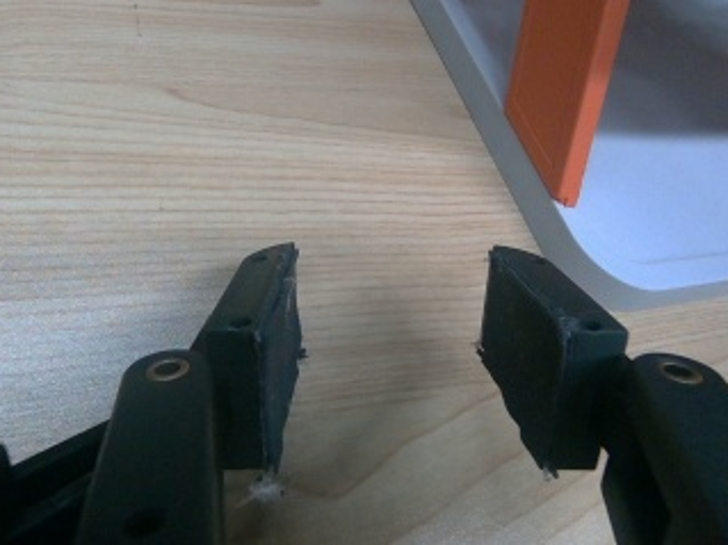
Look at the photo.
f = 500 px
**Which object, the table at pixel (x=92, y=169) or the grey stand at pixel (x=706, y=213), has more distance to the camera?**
grey stand

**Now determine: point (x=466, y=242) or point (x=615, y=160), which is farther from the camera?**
point (x=615, y=160)

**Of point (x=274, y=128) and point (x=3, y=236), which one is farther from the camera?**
point (x=274, y=128)

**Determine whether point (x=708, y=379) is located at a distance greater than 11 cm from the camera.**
no

